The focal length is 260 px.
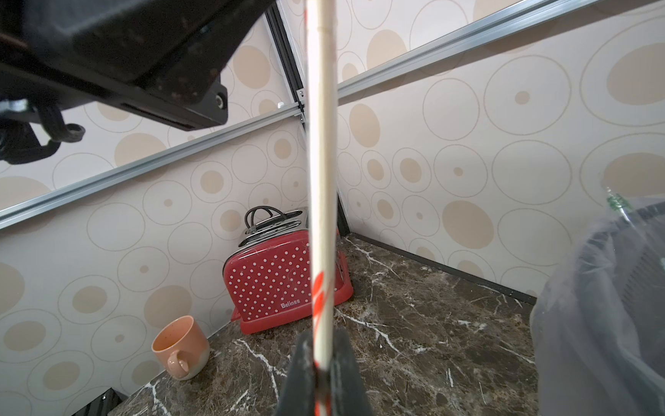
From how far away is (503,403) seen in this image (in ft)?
1.16

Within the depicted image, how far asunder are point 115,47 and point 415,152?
1.814 ft

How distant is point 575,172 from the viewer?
0.37 m

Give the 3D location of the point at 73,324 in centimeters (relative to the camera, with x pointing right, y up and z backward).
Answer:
(-57.0, -23.9, -54.7)

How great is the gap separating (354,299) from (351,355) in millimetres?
543

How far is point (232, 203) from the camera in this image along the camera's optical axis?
0.71m

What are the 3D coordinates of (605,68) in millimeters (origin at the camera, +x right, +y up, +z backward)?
(314, 150, -302)

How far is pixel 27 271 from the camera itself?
492 millimetres

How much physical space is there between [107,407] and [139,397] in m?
0.08

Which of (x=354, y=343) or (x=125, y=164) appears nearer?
(x=354, y=343)

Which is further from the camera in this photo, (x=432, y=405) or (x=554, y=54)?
(x=432, y=405)

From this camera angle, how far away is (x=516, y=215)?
0.46 metres

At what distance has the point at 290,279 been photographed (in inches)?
21.84

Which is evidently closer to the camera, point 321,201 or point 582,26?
point 321,201

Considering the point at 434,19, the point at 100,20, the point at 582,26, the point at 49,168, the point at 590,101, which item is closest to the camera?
the point at 100,20

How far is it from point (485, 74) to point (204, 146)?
0.60 meters

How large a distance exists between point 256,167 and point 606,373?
28.49 inches

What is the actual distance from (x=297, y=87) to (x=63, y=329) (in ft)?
2.55

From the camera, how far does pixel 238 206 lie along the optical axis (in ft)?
2.37

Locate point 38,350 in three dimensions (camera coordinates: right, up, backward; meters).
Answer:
(-0.619, -0.278, -0.521)

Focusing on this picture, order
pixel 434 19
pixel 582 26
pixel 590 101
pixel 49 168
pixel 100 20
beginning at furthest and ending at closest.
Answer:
pixel 49 168 → pixel 434 19 → pixel 590 101 → pixel 582 26 → pixel 100 20

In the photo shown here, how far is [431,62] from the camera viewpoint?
0.41 m

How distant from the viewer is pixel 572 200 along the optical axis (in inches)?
15.31
